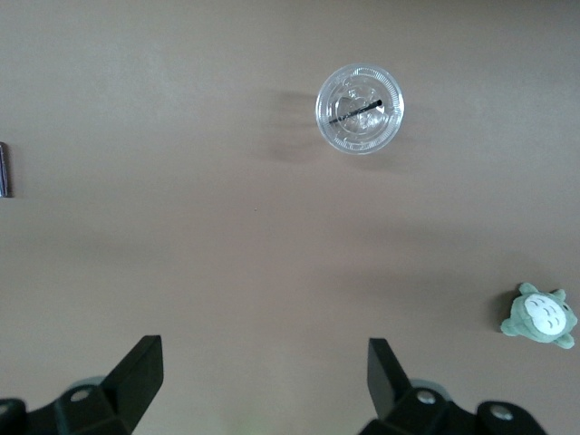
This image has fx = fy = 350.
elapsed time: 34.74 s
Q1. So how far away from us is point x=456, y=110 in this picture? Report lengths in inches. A rough figure will do. Format: JSON
A1. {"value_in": 21}

Q2. Please determine how far apart point x=220, y=146 and point x=252, y=388 are. Report lengths in inches. A rough figure will do. Format: JSON
A2. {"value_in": 17}

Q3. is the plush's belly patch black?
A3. No, the patch on its belly is white.

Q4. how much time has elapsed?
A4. 34.74 s

Q5. Taking depth into account, what's the distance between point x=96, y=343 and the cup located at x=360, y=109? Report lengths in inches. A rough figure will do. Format: JSON
A5. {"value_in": 23}

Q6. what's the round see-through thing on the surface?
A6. It looks like a clear plastic cup or container with a round rim.

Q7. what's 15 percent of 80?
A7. 15 percent of 80 is 12.

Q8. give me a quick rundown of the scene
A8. A mostly bare beige-grey surface seen from above, with black gripper fingers at the bottom edge. There's a round clear container near the top, a small pale green plush on the right, and part of a dark object cut off at the left edge.

Q9. Of point x=252, y=388 and the cup located at x=360, y=109, which is a longer way from the camera? Format: JSON
A9. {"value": "point x=252, y=388"}

